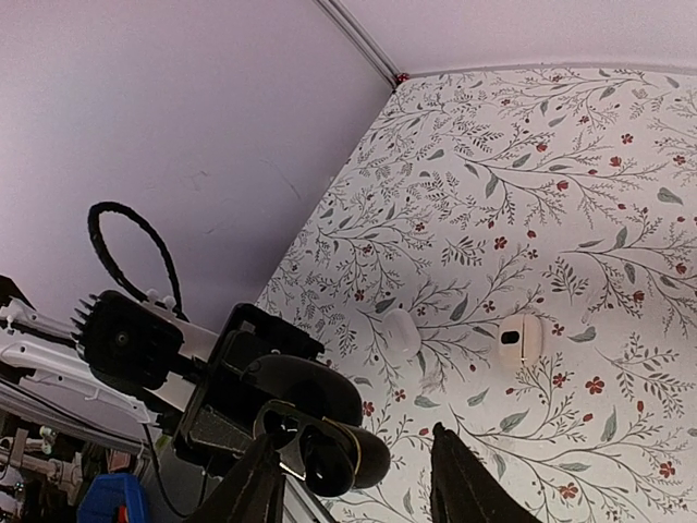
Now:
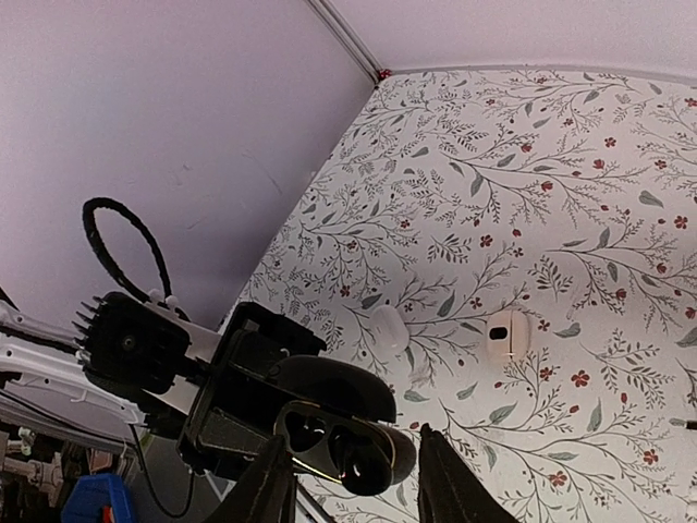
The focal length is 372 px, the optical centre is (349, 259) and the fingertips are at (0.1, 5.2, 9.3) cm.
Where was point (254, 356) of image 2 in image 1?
[243, 356]
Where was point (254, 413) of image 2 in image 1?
[243, 412]
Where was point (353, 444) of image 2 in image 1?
[313, 443]
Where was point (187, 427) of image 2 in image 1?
[182, 424]
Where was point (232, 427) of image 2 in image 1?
[220, 424]
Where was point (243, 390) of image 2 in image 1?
[235, 389]
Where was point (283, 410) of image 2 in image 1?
[263, 408]
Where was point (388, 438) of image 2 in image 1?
[354, 440]
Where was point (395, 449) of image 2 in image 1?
[362, 452]
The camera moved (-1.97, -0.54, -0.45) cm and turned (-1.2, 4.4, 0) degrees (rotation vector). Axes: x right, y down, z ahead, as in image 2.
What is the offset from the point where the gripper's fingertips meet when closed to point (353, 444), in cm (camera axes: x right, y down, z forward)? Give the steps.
In image 1: (313, 443)
Lens distortion: large, but it has little effect on this depth
Without the rotation = (313, 443) rotated by (1.2, -4.4, 0) degrees = (284, 435)
Parallax in x = 284 - 353 = -69 px
Pixels from centre = 284 - 349 = -65 px
Depth = (focal length * move right - pixels from centre * move ahead) / parallax = (372 * (-1.97) - (-65) * (-0.45)) / (-69) = (-732.84 - 29.25) / (-69) = -762.09 / (-69) = 11.0 cm
Right of the camera ~ 0.1 cm
Down from the camera ~ 6.0 cm
Offset = (right, down, depth) - fingertips = (0.1, 6.0, 11.0) - (0.1, 5.2, 9.3) = (0.0, 0.8, 1.7) cm
Between the fingers? maybe
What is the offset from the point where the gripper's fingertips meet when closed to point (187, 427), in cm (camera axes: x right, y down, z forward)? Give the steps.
In image 1: (182, 424)
Lens distortion: too large to triangulate
Estimated depth ~ 17.7 cm
Right of the camera ~ -8.9 cm
Down from the camera ~ 9.3 cm
Offset = (right, down, depth) - fingertips = (-8.9, 9.3, 17.7) - (0.1, 5.2, 9.3) = (-9.0, 4.1, 8.4) cm
Between the fingers? no
